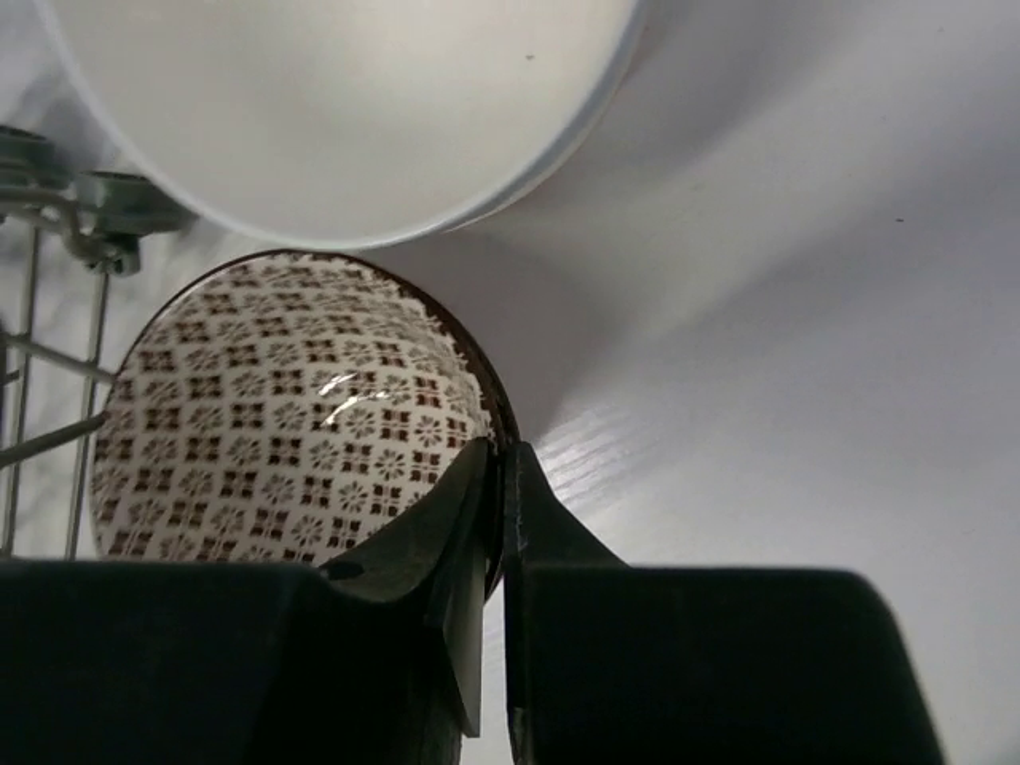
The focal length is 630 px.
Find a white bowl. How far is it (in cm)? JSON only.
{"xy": [309, 123], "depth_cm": 14.9}
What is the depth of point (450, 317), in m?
0.148
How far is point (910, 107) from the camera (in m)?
0.175
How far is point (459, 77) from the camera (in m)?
0.158
